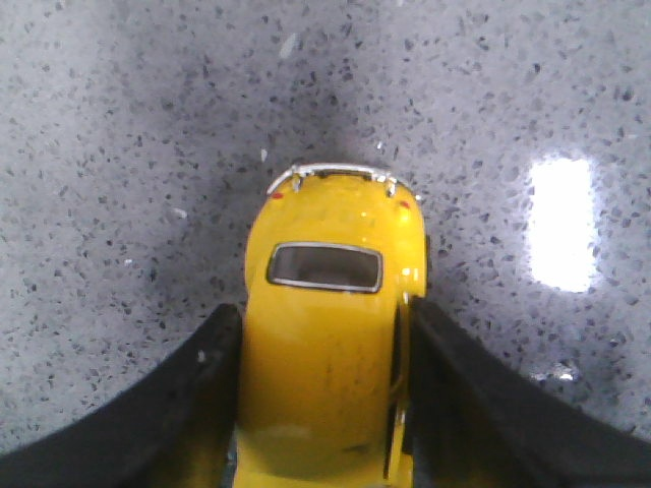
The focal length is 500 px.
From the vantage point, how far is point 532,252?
0.440ft

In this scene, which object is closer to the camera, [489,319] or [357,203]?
[357,203]

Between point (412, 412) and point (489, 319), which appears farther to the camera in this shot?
point (489, 319)

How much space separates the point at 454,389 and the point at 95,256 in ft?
0.391

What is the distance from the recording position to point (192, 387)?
0.074m

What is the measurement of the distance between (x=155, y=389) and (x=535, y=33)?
120 mm

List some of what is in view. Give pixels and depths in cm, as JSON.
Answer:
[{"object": "beetle", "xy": [326, 238], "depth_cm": 10.9}]

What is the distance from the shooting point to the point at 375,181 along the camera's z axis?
0.126 metres

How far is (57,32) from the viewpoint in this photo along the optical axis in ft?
0.498

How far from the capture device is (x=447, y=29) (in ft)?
0.434

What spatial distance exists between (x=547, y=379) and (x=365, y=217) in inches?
2.77

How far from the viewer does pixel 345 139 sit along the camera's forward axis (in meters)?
0.140

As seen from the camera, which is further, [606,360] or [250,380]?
[606,360]

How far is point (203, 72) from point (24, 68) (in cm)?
5.8

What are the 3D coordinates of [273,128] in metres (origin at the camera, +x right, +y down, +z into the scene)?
(-0.015, -0.027, 0.143)

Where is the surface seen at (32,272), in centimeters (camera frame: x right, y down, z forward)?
(-9.4, 1.6, 16.2)

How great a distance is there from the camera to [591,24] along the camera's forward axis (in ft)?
0.414

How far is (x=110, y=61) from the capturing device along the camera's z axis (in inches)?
5.90
